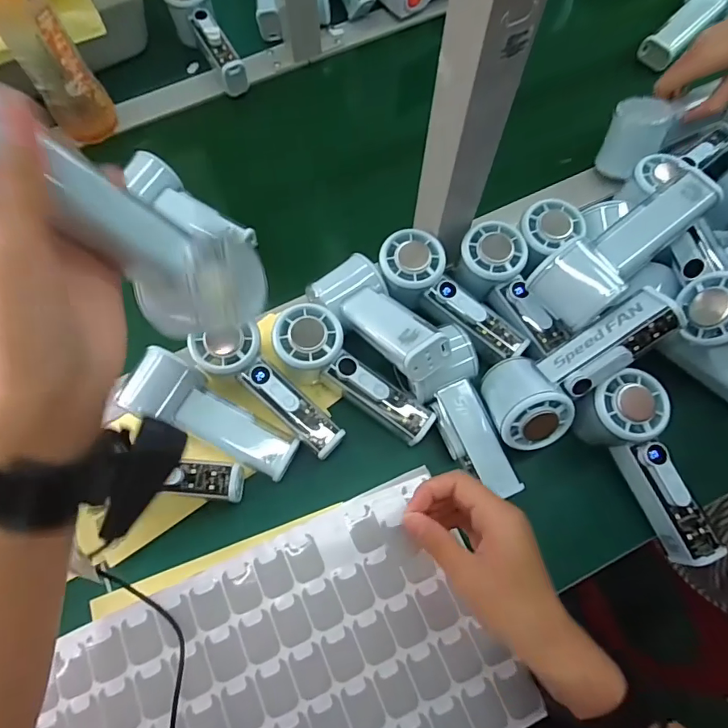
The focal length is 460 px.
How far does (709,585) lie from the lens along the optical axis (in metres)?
0.573

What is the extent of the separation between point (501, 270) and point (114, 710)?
17.98 inches

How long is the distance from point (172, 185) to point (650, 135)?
0.479 m

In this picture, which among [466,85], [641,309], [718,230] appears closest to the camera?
[466,85]

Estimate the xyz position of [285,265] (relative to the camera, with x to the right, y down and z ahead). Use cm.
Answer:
(-18.8, -23.1, 110.5)

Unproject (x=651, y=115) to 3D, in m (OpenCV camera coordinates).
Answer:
(0.276, -0.239, 0.467)

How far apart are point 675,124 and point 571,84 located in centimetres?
30.9

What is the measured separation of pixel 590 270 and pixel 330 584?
12.60 inches

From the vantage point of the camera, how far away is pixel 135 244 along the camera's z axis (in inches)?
9.45

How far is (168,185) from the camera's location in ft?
1.569

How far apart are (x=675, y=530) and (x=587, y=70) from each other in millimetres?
657

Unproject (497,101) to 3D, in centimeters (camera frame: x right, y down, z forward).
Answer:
(8.7, -17.2, 31.5)

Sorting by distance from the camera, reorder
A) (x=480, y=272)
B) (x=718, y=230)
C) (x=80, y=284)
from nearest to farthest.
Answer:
(x=80, y=284) → (x=480, y=272) → (x=718, y=230)

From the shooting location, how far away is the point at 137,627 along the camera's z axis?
0.338 m

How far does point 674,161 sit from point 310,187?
2.301 ft

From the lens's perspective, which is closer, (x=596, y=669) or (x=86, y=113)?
(x=596, y=669)

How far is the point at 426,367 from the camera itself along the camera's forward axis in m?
0.350

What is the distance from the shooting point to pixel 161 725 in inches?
12.45

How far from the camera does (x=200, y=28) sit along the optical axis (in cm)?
55.2

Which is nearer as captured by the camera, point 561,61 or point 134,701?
point 134,701

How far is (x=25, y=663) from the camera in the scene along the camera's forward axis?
23.6cm

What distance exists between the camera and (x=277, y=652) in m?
0.339

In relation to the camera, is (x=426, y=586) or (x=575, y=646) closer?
(x=575, y=646)
